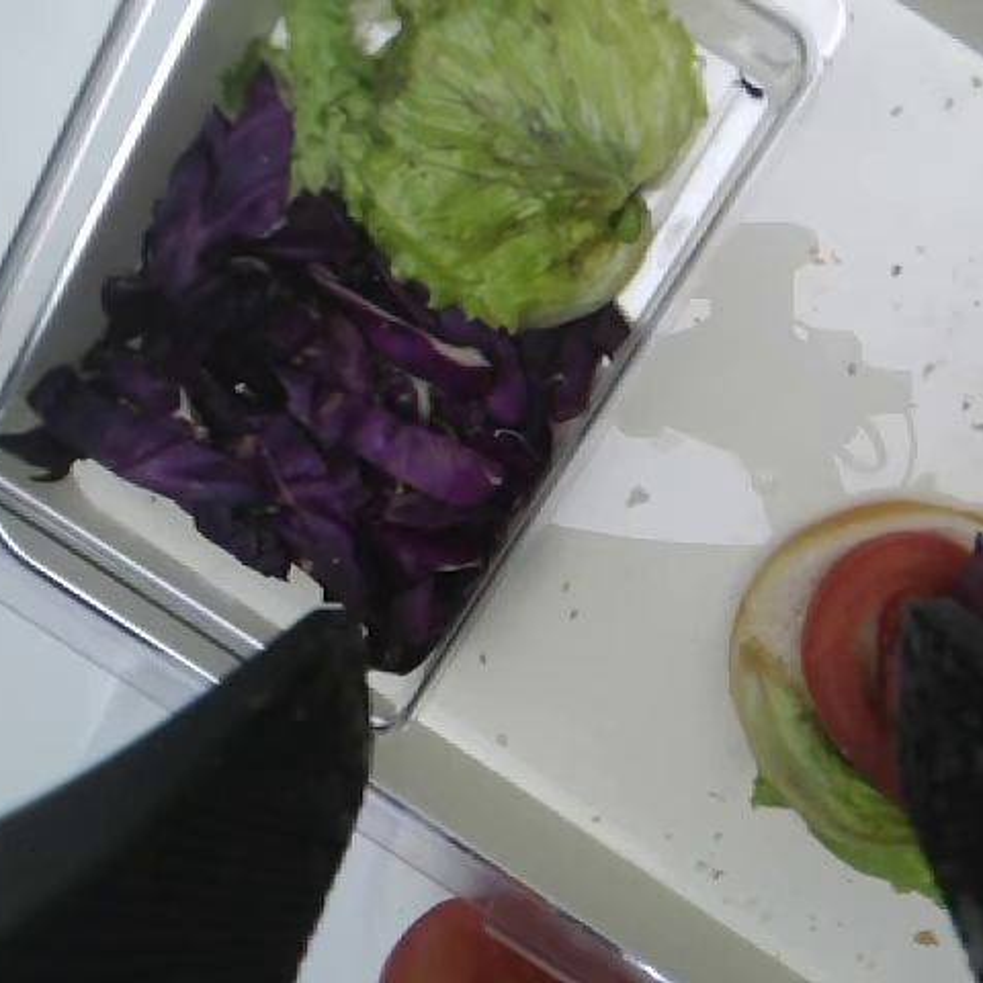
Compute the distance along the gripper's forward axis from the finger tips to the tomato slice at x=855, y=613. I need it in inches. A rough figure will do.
~4 inches.
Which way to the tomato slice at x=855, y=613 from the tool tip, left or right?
Right.
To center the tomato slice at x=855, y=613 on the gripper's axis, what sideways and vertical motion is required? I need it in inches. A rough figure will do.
Right 2 inches, then down 2 inches.
